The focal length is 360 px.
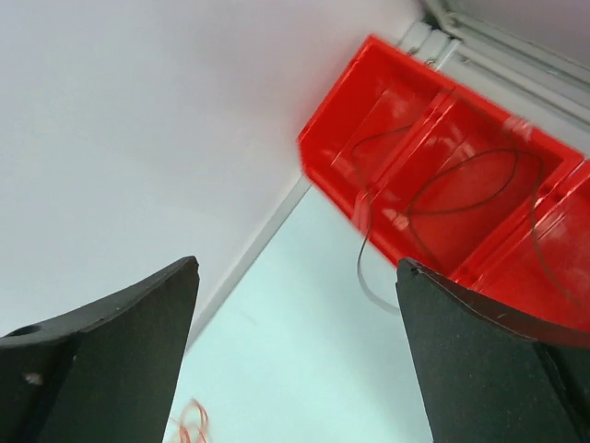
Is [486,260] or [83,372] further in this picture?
[486,260]

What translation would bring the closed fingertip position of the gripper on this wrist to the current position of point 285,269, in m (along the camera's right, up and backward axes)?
(-0.019, -0.049, -0.370)

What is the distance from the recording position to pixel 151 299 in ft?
0.336

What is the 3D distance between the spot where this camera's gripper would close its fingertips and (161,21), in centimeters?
25.9

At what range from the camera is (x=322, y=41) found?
397mm

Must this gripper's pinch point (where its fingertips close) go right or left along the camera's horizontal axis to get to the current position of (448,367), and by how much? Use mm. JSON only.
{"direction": "right", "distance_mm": 42}

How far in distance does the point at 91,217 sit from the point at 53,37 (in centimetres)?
17.7

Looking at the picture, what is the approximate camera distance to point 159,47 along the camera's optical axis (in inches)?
12.04

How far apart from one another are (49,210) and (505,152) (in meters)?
0.448

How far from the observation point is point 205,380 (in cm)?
59.2

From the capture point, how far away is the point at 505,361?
0.071 meters

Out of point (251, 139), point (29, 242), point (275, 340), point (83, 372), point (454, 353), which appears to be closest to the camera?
point (83, 372)

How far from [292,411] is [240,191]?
303mm

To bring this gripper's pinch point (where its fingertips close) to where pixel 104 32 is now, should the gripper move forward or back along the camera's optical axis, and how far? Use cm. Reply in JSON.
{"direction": "forward", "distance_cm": 12.7}

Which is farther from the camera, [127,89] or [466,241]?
[466,241]

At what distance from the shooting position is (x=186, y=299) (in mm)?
133

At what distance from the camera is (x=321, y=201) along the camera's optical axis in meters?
0.497

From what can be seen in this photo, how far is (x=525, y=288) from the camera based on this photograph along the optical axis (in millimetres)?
339

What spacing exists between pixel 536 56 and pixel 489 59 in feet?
0.149

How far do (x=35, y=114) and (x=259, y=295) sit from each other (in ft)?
1.172

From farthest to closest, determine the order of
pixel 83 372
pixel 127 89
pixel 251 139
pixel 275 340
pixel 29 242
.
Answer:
pixel 275 340 > pixel 251 139 > pixel 29 242 > pixel 127 89 > pixel 83 372

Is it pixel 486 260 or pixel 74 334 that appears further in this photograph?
pixel 486 260

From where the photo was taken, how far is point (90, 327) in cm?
7.8

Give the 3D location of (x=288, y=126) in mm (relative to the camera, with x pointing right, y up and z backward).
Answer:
(-14, 121, -451)

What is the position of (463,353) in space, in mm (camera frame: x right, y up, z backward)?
(41, -32, -89)

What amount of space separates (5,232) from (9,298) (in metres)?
0.095

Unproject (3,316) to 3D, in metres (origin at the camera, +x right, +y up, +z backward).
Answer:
(-0.326, -0.101, -0.392)
